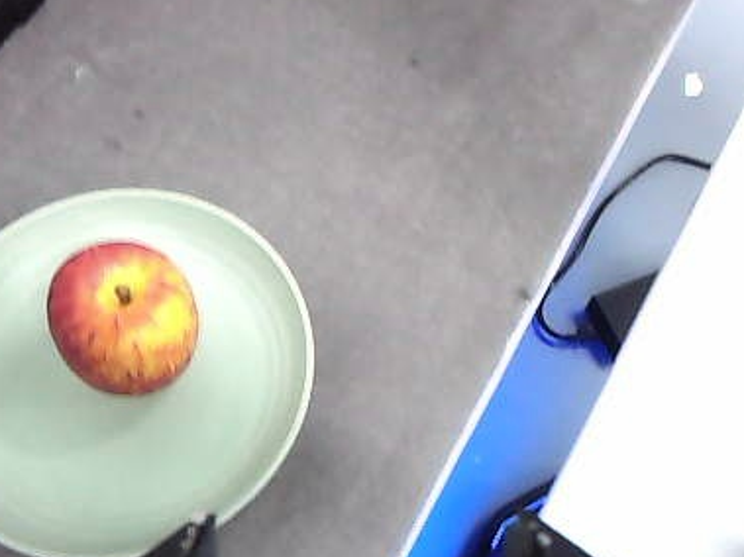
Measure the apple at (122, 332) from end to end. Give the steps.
Physical size ≈ 7.3 cm
Edges: (122, 242), (122, 393)
Size in pixels = 393 − 242 = 151 px
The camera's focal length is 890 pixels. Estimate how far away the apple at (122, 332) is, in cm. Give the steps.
Depth = focal length × physical size / size in pixels = 890 × 7.3 / 151 = 43.0 cm
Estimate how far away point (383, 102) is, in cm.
52.9
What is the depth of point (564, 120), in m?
0.523
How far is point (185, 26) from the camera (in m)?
0.549
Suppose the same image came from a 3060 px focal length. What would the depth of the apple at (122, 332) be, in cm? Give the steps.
Depth = focal length × physical size / size in pixels = 3060 × 7.3 / 151 = 147.9 cm
